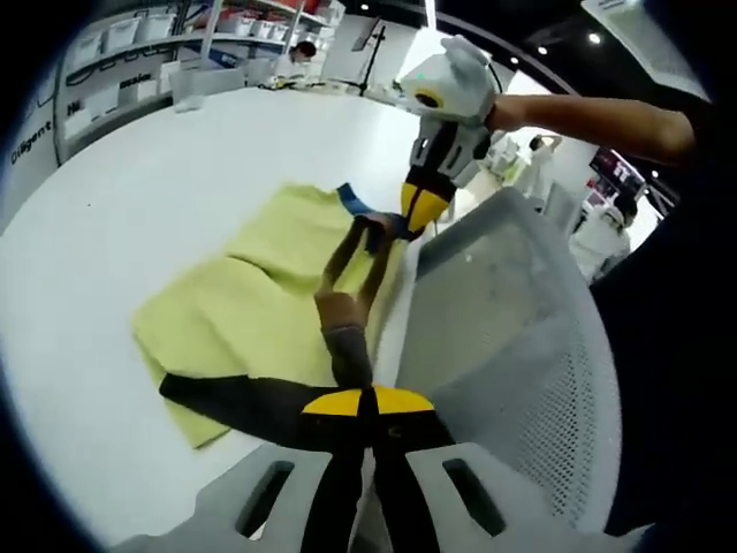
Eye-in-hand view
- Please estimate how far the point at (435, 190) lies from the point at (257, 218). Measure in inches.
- 9.1 in
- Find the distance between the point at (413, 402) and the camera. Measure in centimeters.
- 8.8 cm
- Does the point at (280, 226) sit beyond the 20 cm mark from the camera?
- Yes
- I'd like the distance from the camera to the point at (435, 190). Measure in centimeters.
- 22.8 cm
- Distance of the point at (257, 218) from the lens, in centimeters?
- 30.1 cm
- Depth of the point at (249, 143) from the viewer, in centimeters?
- 45.6 cm
